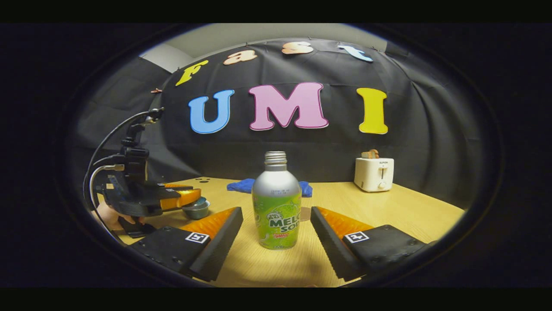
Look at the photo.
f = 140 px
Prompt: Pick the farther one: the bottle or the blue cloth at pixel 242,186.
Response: The blue cloth.

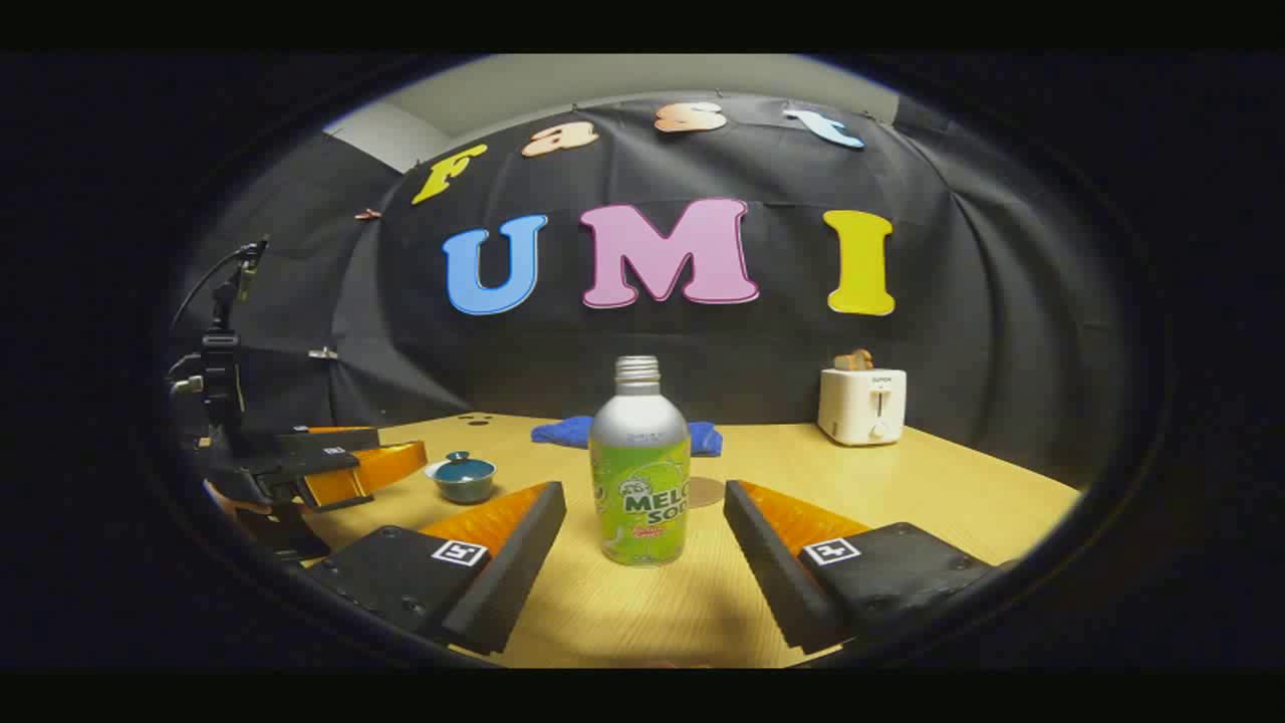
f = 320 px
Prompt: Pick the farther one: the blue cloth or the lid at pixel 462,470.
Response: The blue cloth.

